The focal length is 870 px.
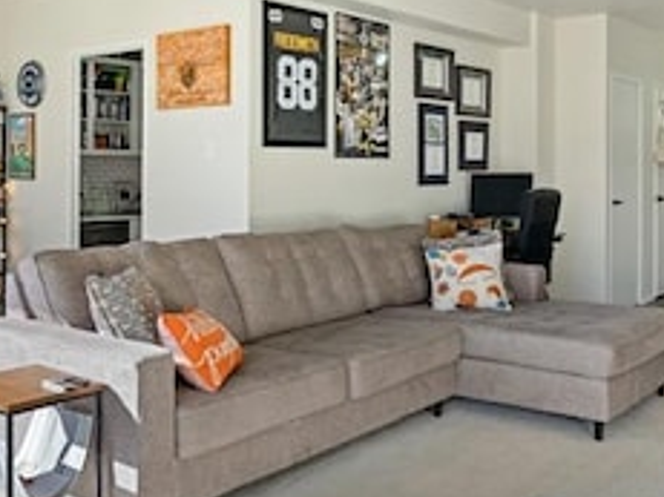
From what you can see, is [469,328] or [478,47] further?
[478,47]

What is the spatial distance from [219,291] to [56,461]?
118 centimetres

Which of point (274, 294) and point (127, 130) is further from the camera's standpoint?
point (127, 130)

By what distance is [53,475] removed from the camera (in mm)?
2842

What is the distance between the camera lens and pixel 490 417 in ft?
13.8

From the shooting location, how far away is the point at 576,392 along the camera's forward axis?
3.90m

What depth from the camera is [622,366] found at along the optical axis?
153 inches

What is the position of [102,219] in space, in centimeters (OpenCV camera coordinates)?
(-175, -23, 661)

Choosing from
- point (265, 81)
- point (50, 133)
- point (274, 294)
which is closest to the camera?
point (274, 294)

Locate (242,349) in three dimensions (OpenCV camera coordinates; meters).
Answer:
(-0.37, 0.41, 3.68)

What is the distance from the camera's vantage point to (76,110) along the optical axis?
5.80m

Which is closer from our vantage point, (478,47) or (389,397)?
(389,397)

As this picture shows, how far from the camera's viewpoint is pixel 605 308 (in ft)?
15.0

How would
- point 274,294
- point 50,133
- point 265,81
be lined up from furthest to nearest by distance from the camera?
point 50,133
point 265,81
point 274,294

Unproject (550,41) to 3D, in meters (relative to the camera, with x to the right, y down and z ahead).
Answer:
(1.75, -1.67, 6.89)

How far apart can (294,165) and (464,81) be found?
2.03m

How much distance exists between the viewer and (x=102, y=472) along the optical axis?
9.31ft

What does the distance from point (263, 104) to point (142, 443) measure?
98.6 inches

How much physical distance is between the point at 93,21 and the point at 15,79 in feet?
3.24

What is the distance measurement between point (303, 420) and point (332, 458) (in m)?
0.37

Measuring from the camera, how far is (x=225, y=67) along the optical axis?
481 cm

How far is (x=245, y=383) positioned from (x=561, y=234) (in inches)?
172

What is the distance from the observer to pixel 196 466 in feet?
9.62
